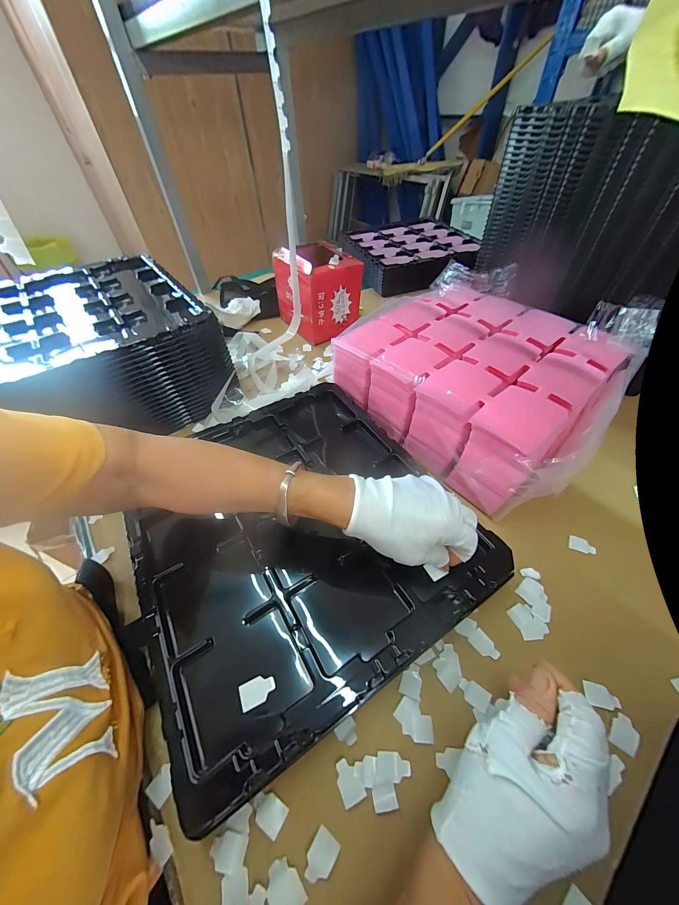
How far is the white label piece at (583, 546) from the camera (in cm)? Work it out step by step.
Edges: (568, 541), (596, 551)
Real size ≈ 3.5 cm
Apparent size = sqrt((596 - 568)^2 + (551 - 541)^2) = 30 px
Focal length ≈ 310 px
Distance from the camera = focal length * real size / apparent size = 310 * 3.5 / 30 = 36.2 cm
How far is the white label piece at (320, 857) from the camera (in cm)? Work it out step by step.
Edges: (331, 834), (310, 883)
Real size ≈ 3.7 cm
Apparent size = sqrt((331 - 310)^2 + (883 - 834)^2) = 53 px
Distance from the camera = focal length * real size / apparent size = 310 * 3.7 / 53 = 21.6 cm
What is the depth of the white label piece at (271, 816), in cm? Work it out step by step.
Edges: (271, 792), (271, 841)
Real size ≈ 3.7 cm
Apparent size = 841 - 792 = 49 px
Distance from the camera = focal length * real size / apparent size = 310 * 3.7 / 49 = 23.4 cm
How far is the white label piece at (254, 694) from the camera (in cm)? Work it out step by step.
Edges: (240, 701), (275, 682)
Real size ≈ 3.3 cm
Apparent size = sqrt((275 - 240)^2 + (701 - 682)^2) = 40 px
Distance from the camera = focal length * real size / apparent size = 310 * 3.3 / 40 = 25.6 cm
